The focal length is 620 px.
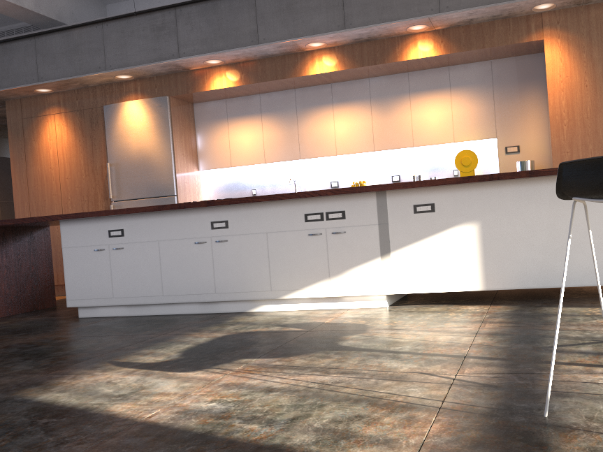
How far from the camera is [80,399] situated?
2.78m

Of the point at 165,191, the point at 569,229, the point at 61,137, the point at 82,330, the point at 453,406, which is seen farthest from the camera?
the point at 61,137

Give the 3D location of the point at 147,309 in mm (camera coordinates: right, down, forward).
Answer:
(-1375, 745, 5651)

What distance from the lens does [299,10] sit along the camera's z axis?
22.0 ft

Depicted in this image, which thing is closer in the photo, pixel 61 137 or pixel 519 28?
pixel 519 28

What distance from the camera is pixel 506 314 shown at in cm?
400

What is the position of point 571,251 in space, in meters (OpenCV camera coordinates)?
(1.93, 0.18, 4.29)

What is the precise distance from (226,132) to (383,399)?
6.33 metres

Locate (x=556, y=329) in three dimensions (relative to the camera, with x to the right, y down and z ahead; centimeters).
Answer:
(85, 34, 199)

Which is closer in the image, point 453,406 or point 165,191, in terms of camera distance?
point 453,406

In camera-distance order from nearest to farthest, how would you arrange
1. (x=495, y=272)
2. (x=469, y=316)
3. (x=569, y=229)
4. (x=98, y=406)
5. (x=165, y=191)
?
(x=569, y=229) → (x=98, y=406) → (x=469, y=316) → (x=495, y=272) → (x=165, y=191)

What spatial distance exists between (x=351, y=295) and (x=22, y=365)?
2343 millimetres

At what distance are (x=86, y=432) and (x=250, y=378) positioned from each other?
2.60ft

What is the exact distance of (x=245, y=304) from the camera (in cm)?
530

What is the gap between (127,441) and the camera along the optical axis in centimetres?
214

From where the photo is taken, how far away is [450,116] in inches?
282

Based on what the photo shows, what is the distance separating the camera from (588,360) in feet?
8.59

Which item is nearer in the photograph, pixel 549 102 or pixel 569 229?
pixel 569 229

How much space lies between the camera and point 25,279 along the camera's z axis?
270 inches

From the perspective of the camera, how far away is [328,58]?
7129 mm

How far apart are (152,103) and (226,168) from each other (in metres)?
1.21

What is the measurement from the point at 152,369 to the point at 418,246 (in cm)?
226

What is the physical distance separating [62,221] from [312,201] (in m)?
2.46
